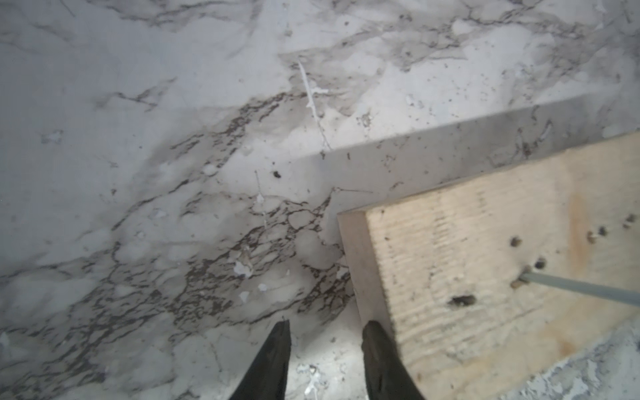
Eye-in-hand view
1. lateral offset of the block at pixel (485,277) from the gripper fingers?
6.7 cm to the right
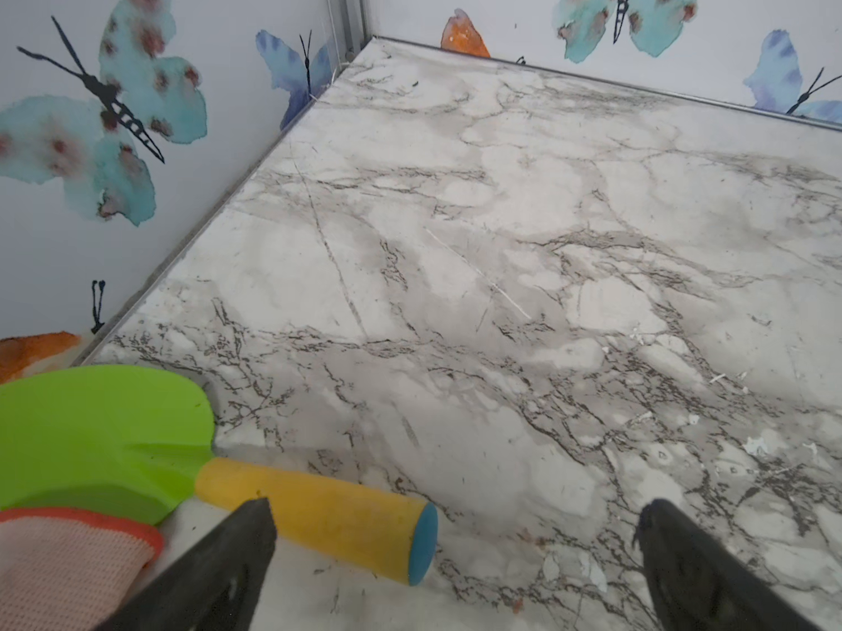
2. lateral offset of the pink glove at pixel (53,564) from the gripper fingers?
15.0 cm to the left
